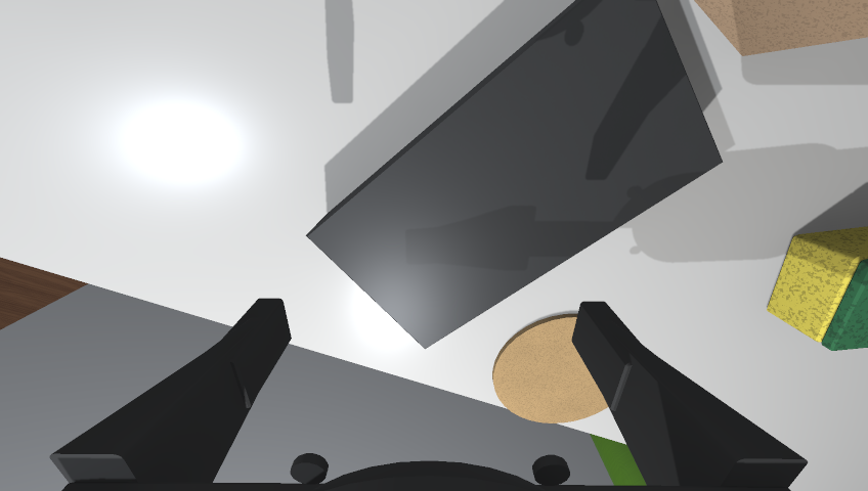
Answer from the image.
Question: In the gripper's frame of reference, is the coaster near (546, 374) up or down from the jaws' axis, and how much, in m?
Answer: 0.112 metres down

Question: Left or right of the claw is the box near (525, 169)?
Answer: right

Question: In 3D, how far are the fingertips from the spot at (115, 168), in m?
Answer: 0.196 metres

